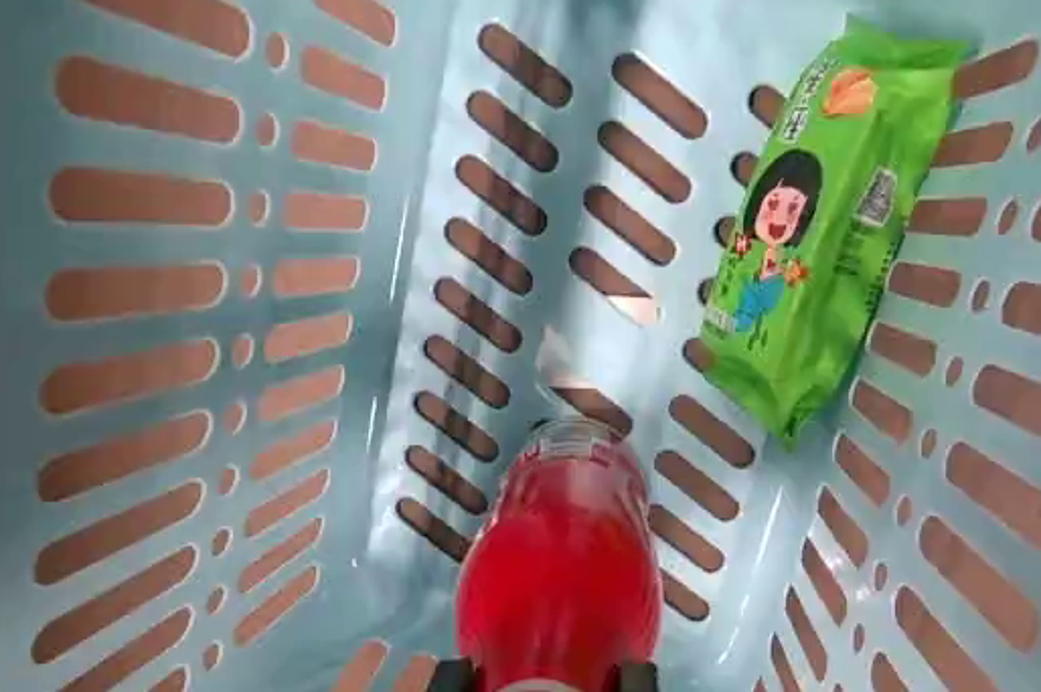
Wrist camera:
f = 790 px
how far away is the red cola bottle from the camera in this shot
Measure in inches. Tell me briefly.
The red cola bottle sits 6.3 in from the camera.
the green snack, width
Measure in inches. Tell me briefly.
The green snack is roughly 2.0 in across.
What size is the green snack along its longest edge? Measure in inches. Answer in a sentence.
A ruler laid along the green snack would read about 4.7 in.
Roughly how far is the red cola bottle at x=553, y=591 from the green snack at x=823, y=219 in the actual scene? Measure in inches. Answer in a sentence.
Going straight from the red cola bottle to the green snack covers 5.3 in.
